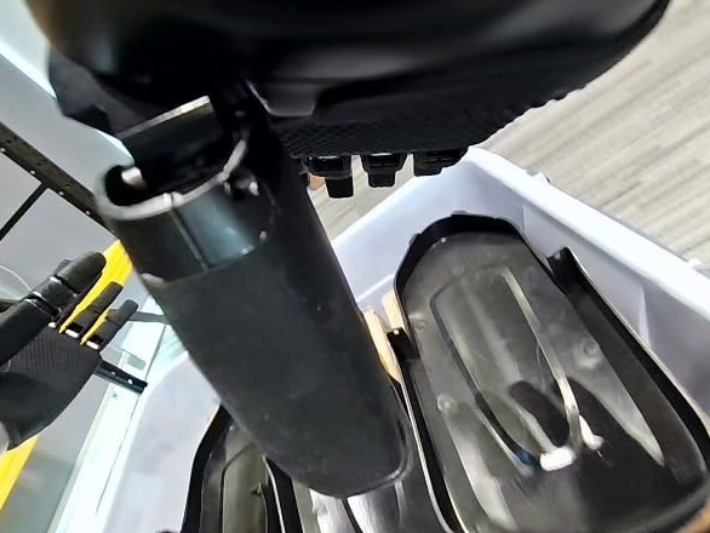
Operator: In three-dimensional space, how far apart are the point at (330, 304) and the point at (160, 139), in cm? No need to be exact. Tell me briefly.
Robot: They're about 4 centimeters apart.
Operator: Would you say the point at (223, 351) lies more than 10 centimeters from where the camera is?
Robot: no
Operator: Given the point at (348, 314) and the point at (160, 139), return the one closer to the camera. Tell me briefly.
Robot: It's the point at (160, 139).
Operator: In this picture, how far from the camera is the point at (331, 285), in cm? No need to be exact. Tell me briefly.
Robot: Close to 7 centimeters.
